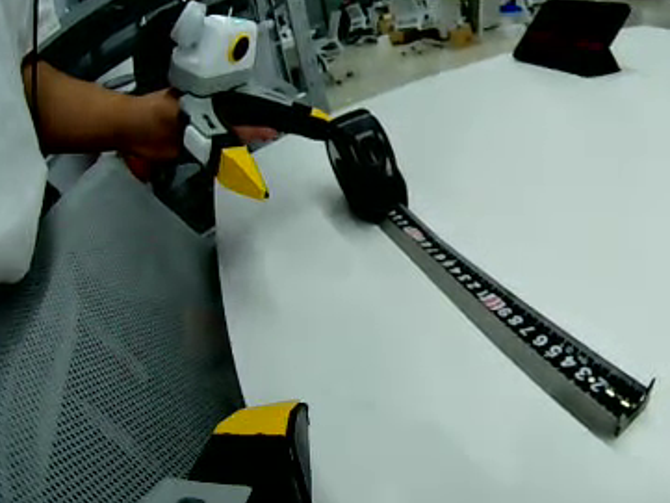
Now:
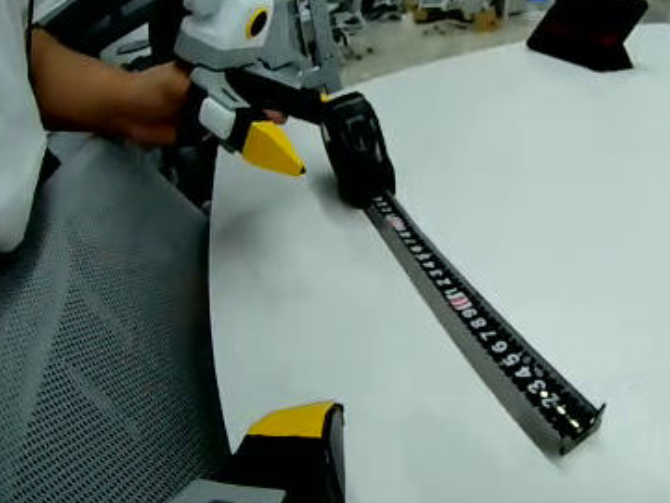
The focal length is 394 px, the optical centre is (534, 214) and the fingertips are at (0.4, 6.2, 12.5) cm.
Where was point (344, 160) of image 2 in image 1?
[352, 176]
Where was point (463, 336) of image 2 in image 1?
[500, 334]
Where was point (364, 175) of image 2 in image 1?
[374, 190]
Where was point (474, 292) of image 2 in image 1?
[505, 292]
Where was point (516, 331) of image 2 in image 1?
[555, 324]
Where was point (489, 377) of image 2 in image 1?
[531, 369]
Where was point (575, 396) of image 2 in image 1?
[623, 378]
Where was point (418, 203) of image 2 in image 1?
[432, 213]
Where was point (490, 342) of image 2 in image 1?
[531, 337]
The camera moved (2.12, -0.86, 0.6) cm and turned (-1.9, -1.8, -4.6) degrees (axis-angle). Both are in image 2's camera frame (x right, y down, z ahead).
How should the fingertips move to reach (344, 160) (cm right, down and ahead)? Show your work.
Same point in image 1: (352, 176)
Lens distortion: too large to triangulate
Estimated depth ≈ 29.1 cm
Right of the camera ≈ -15.5 cm
Down from the camera ≈ -4.3 cm
From the fingertips = (right, down, depth) - fingertips = (-15.5, -4.3, 29.1) - (0.4, 6.2, 12.5) = (-15.9, -10.5, 16.6) cm
Would the fingertips close on that exact spot? no
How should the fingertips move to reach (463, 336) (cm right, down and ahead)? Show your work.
Same point in image 1: (500, 334)
Lens distortion: small
Corrected for the turn = (500, 334) rotated by (1.9, 1.8, 4.6) degrees = (504, 317)
Disparity in x = 504 - 463 = 41 px
Pixels from centre = 504 - 534 = -30 px
Depth = (focal length · move right - pixels from centre · move ahead) / disparity = (394 · 2.12 - (-30) · 0.6) / 41 = (835.28 - (-18)) / 41 = 853.28 / 41 = 20.8 cm
Right of the camera ≈ -4.0 cm
Down from the camera ≈ 6.8 cm
From the fingertips = (right, down, depth) - fingertips = (-4.0, 6.8, 20.8) - (0.4, 6.2, 12.5) = (-4.4, 0.6, 8.3) cm
Would the fingertips close on that exact spot? no
